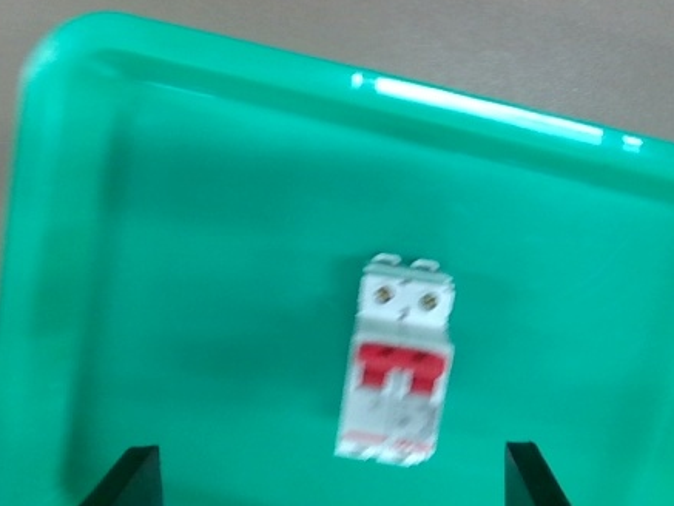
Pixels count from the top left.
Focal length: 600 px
**After going 2.3 inches forward, am I still short of the green tray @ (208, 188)?**
yes

**Looking at the image, how far left or right of the fingertips is the green tray?**
2.4 inches to the left

